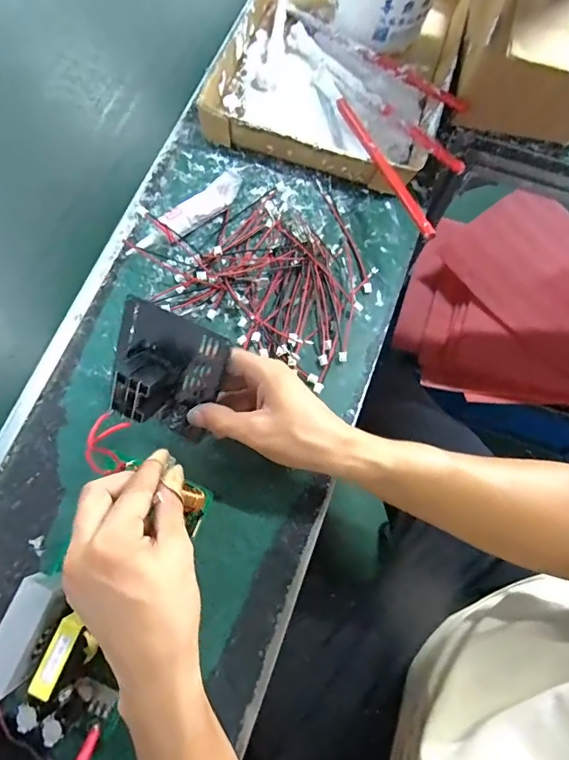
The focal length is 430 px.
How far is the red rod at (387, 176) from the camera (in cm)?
40.7
